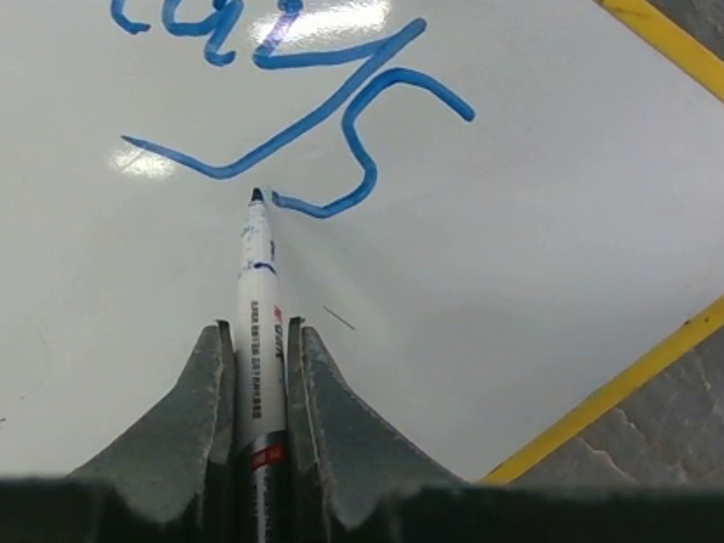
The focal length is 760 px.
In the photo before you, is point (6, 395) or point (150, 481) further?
point (6, 395)

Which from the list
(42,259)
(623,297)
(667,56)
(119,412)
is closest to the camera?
(667,56)

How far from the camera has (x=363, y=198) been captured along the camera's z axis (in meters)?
0.198

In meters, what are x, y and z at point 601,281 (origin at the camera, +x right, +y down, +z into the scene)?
(0.060, 0.002, 0.201)

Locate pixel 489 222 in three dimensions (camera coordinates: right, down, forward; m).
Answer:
(0.032, -0.013, 0.197)

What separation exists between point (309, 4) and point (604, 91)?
73 mm

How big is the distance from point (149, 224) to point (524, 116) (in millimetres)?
108

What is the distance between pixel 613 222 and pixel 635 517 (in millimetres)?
168

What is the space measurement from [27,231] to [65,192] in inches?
0.81

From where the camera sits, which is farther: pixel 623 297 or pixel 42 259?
pixel 42 259

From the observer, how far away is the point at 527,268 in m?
0.201

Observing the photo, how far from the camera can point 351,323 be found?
21.1cm

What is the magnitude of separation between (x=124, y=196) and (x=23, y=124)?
36 millimetres

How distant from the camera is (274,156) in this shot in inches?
7.84

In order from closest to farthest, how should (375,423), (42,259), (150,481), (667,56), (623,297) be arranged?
(150,481) → (375,423) → (667,56) → (623,297) → (42,259)

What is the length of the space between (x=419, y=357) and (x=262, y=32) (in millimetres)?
97

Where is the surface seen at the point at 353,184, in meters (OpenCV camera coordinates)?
(-0.003, -0.023, 0.197)

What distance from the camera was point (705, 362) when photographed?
1.335 feet

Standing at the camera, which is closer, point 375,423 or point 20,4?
point 375,423

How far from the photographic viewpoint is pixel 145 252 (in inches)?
8.71

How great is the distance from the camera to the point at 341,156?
196mm

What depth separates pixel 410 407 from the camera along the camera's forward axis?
0.219 meters

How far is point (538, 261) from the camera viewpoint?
0.200 m
